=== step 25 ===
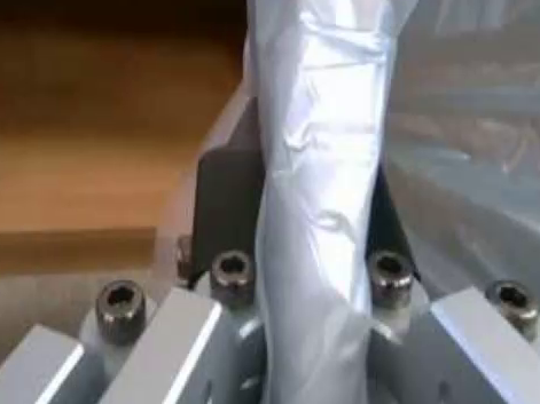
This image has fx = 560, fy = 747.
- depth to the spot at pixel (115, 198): 19.4 in
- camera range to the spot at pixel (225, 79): 24.6 in
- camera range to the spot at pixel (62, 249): 19.1 in
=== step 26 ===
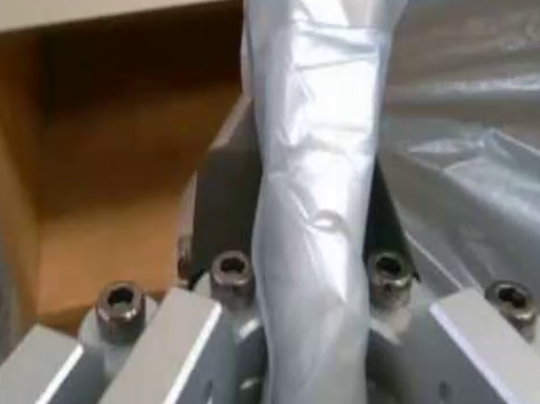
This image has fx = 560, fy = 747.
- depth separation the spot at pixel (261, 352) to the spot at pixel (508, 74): 3.1 in
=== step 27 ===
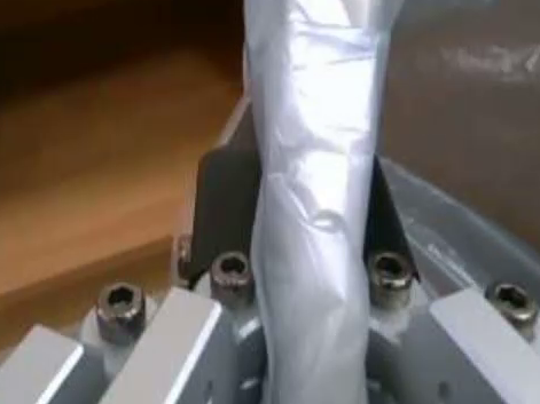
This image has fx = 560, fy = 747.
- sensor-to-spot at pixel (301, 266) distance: 3.7 in
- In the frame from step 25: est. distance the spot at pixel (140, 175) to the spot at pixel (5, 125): 4.9 in
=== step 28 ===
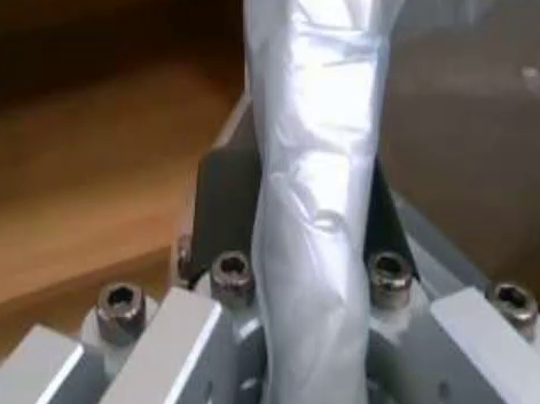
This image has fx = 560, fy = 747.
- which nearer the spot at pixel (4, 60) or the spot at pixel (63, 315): the spot at pixel (63, 315)
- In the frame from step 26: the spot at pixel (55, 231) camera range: 19.7 in
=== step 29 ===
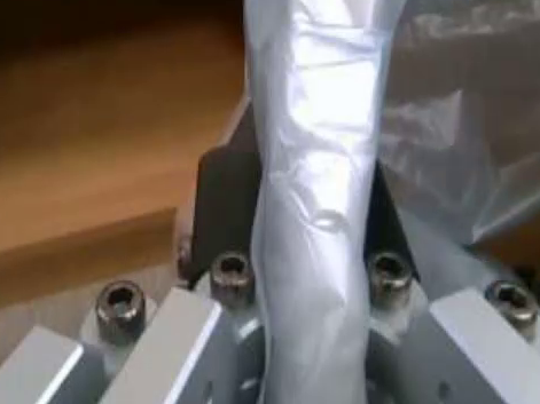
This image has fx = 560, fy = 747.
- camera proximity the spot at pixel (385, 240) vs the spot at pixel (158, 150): the spot at pixel (385, 240)
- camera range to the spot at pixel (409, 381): 3.8 in
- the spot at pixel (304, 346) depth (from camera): 3.7 in
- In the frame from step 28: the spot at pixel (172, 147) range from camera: 21.5 in
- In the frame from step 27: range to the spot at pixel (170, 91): 22.9 in
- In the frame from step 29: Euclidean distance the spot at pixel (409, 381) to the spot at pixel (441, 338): 0.5 in
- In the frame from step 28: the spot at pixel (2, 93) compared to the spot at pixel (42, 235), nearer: the spot at pixel (42, 235)
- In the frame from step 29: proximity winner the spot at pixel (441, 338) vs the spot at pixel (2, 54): the spot at pixel (441, 338)
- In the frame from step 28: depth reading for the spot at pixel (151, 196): 20.0 in
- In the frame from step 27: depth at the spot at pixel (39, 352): 3.4 in
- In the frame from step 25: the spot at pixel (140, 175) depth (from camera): 20.4 in
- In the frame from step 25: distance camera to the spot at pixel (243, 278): 3.9 in
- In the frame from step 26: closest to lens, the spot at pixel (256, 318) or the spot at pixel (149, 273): the spot at pixel (256, 318)
